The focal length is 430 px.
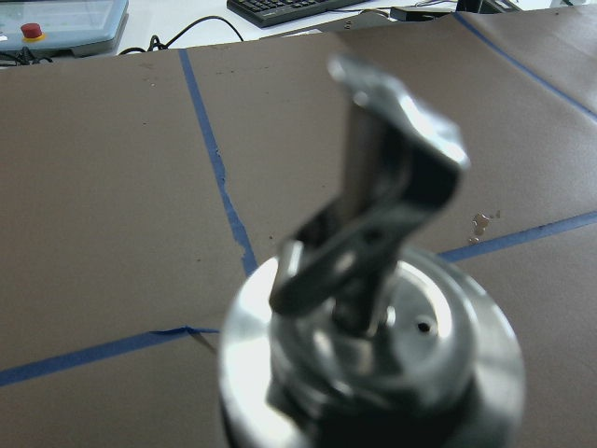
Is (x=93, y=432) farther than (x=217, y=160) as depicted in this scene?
No

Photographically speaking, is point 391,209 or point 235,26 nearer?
point 391,209

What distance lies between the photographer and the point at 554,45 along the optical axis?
0.598 meters

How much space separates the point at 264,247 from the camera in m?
0.318

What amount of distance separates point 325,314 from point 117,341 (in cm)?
15.0

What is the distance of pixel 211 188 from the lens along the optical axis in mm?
363

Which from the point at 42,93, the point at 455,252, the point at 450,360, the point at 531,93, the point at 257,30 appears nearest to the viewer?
the point at 450,360

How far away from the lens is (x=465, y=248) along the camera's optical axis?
0.324 meters

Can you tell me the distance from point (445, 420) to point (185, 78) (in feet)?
1.466

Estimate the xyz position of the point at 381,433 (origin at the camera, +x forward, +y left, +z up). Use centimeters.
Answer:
(16.2, -3.1, -7.9)

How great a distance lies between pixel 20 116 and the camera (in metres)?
0.429

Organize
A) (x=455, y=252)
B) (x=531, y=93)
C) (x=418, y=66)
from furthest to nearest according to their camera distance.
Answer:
(x=418, y=66)
(x=531, y=93)
(x=455, y=252)

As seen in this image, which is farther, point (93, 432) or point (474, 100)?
point (474, 100)

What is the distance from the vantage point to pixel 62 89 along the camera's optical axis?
1.535ft

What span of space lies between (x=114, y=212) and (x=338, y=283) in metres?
0.249

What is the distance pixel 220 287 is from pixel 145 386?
0.253 ft

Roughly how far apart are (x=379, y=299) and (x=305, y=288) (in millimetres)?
30

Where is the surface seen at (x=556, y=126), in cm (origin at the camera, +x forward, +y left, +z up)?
(44.9, -26.8, 10.0)

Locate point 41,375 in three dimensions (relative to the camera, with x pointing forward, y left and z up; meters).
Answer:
(0.245, 0.147, -0.087)

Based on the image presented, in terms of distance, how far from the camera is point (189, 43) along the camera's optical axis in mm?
783

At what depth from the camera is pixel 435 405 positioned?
167mm

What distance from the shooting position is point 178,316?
10.84 inches

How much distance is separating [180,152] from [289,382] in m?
0.280
